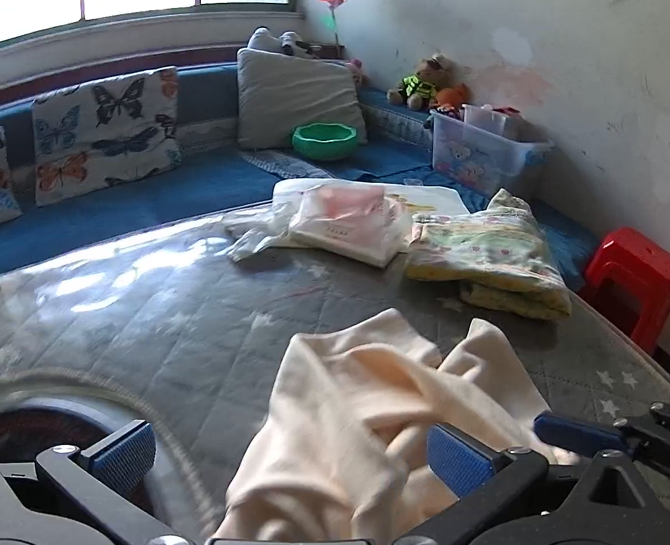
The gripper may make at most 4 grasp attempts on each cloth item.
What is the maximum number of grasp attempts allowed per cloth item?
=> At most 4 grasp attempts are allowed per cloth item.
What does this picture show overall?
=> A robot's gripper fingers are in front of a covered table with cloth items and a plastic package on it, with a cushioned corner seat behind.
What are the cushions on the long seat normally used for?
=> Leaning or resting on comfortably
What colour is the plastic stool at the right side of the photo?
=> The stool is red.
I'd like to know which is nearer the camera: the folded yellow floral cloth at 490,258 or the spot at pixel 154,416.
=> The spot at pixel 154,416
